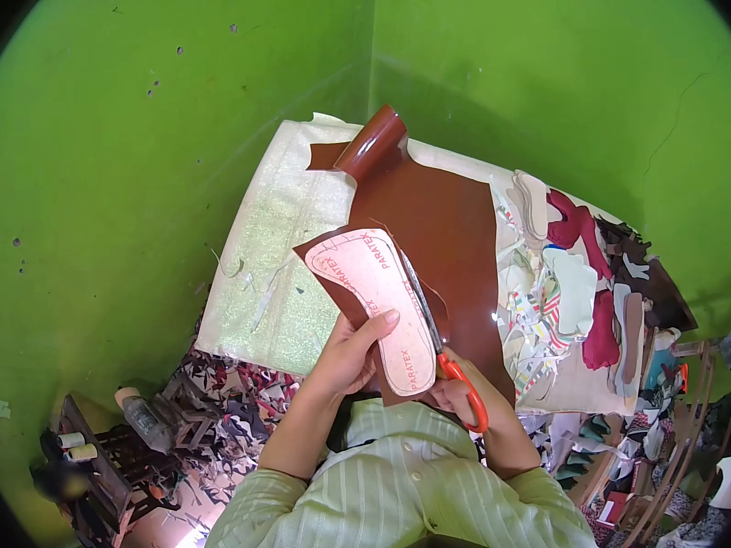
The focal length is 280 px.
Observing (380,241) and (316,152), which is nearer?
(380,241)

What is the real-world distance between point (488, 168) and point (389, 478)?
2.316ft

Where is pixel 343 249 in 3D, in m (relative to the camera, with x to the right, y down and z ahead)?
(-0.020, -0.022, 0.248)

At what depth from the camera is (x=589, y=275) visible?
1.734 feet

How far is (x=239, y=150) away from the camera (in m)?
0.784

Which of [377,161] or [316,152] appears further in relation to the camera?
[316,152]

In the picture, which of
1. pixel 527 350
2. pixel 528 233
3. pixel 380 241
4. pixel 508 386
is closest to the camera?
pixel 380 241

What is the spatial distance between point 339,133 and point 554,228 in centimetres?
61.1

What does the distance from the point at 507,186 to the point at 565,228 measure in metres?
0.195

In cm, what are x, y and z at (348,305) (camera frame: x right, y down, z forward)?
(-1.6, 2.9, 26.6)

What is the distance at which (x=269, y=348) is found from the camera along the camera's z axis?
52.7 centimetres

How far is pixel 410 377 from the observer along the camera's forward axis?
23.7 centimetres

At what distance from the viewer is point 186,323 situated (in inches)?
41.57

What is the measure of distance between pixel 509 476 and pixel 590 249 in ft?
2.083

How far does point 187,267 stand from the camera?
0.899m

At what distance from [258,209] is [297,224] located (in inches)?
4.02

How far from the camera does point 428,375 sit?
22.9cm

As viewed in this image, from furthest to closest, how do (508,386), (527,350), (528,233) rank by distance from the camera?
1. (528,233)
2. (527,350)
3. (508,386)

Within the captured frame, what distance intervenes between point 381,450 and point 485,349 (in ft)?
0.985

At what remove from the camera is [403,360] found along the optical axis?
0.248 m

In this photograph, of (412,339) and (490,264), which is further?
(490,264)

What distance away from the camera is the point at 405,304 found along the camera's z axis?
0.837ft

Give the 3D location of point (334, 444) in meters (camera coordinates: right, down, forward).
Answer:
(-0.047, 0.251, 0.360)
